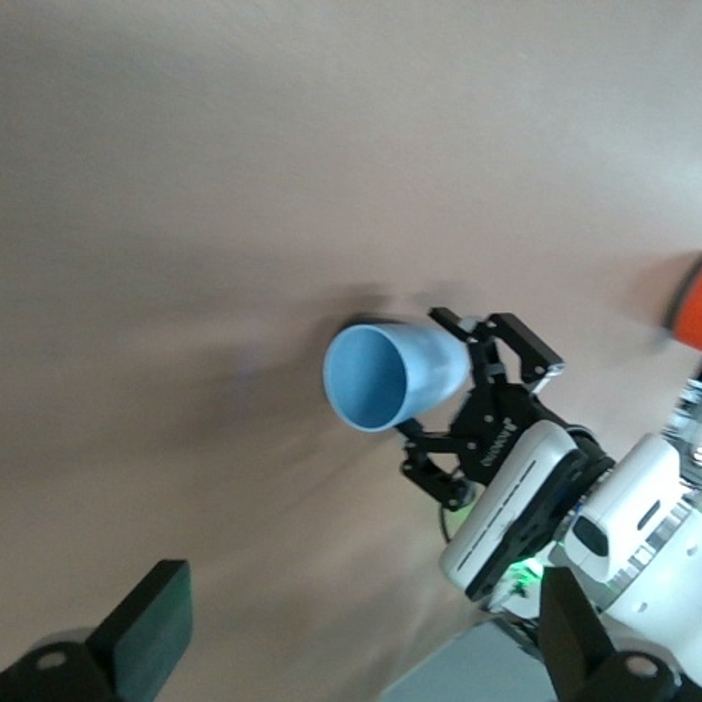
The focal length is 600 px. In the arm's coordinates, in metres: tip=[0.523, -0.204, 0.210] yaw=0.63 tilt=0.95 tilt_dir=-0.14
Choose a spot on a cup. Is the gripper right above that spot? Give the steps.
Cup: pixel (390, 371)
Where the gripper would land: (54, 303)
Error right in the image ≈ 0.203 m
Error up in the image ≈ -0.154 m
Image right, in the arm's axes = (cos(yaw), sin(yaw)) = (cos(0.63), sin(0.63)) = (0.808, 0.589)
Image up, in the arm's axes = (-sin(yaw), cos(yaw)) = (-0.589, 0.808)
Move = error right · image right + error up · image up = 0.203 · (0.808, 0.589) + (-0.154) · (-0.589, 0.808) = (0.255, -0.005) m
Target = tip + move = (0.523, -0.204) + (0.255, -0.005) = (0.778, -0.209) m
Distance to move = √(0.255² + (-0.005)²) = 0.255 m
Lined up (within 0.02 m)? 0.255 ≥ 0.02, so no
